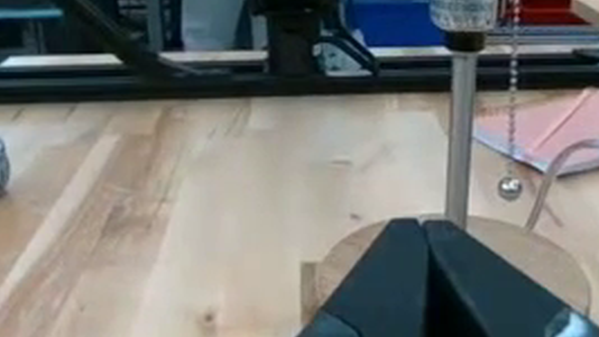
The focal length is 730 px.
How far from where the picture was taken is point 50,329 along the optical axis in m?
0.411

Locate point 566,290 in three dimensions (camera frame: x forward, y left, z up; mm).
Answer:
(360, -134, -61)

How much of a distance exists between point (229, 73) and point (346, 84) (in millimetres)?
123

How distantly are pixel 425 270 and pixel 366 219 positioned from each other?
1.391 ft

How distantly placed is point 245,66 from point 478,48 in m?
0.498

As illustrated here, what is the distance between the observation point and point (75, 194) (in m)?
0.564

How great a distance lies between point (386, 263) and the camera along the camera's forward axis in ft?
0.290

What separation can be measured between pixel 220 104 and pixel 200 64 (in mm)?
86

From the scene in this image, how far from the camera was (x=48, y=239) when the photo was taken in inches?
19.82

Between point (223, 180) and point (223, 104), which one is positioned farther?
point (223, 104)

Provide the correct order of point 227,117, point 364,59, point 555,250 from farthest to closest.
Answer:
point 364,59 → point 227,117 → point 555,250

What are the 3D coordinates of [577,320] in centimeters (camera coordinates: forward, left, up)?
(7.3, -2.8, -1.5)

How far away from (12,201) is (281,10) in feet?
1.035

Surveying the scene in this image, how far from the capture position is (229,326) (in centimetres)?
40.4

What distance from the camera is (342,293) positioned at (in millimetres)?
80

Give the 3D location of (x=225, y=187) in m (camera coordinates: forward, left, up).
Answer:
(0.565, 0.055, -0.014)

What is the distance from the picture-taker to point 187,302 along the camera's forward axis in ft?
1.406

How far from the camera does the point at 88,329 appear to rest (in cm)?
40.9

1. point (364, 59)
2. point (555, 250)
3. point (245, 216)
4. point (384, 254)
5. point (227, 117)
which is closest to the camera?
point (384, 254)

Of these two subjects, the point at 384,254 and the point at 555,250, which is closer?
the point at 384,254

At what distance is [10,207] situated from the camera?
548 millimetres

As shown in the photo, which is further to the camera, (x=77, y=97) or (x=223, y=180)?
(x=77, y=97)
